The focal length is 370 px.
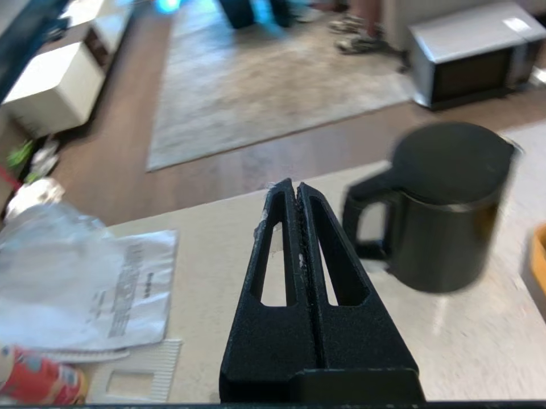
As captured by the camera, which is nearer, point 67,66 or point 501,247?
point 501,247

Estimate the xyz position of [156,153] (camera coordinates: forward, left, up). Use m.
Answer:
(2.234, 0.722, 0.315)

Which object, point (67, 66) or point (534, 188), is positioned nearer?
point (534, 188)

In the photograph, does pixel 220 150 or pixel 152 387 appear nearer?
pixel 152 387

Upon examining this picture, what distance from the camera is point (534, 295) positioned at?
45.4 cm

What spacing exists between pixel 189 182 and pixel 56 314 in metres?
1.44

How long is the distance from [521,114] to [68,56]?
2728 millimetres

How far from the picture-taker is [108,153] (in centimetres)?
236.6

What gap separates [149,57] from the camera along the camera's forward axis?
121.53 inches

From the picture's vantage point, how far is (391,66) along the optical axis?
7.086 feet

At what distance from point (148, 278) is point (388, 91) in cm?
181.6

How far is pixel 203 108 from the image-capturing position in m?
2.41

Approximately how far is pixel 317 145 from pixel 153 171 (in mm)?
966

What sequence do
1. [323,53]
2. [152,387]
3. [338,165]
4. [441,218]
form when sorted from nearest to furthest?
[441,218] < [152,387] < [338,165] < [323,53]

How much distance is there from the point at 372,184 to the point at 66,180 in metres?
2.39

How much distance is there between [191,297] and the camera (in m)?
0.57

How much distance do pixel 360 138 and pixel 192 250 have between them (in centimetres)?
144.5

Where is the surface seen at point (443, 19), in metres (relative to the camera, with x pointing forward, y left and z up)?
(1.813, -0.837, 0.911)

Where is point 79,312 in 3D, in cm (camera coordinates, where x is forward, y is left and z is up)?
(58.9, 32.1, -18.0)

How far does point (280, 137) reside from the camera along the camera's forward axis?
6.685ft

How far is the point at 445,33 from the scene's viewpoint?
1743 mm

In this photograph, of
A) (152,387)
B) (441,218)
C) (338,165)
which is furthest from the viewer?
(338,165)

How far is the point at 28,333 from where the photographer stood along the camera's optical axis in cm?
56.9
